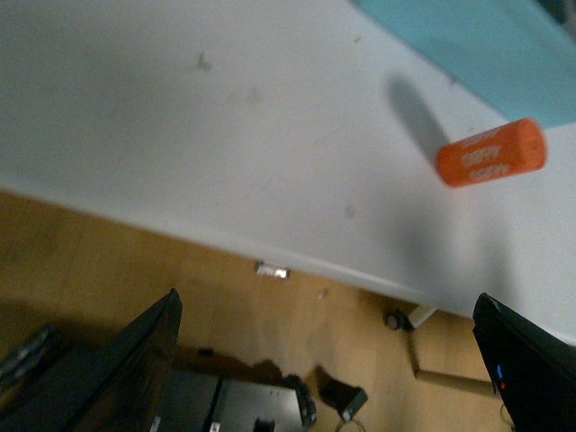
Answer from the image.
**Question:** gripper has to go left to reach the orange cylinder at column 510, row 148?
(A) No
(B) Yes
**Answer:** A

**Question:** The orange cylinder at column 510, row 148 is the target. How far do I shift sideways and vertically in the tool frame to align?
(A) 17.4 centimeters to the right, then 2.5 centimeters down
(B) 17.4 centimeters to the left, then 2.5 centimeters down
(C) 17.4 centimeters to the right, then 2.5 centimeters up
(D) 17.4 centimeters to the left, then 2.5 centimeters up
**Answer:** A

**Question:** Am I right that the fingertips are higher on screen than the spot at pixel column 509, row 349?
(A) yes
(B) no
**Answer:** A

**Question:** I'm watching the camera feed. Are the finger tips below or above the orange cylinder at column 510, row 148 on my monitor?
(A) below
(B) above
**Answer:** A

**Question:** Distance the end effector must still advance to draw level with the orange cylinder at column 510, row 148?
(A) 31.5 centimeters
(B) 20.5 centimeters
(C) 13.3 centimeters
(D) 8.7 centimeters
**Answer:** B

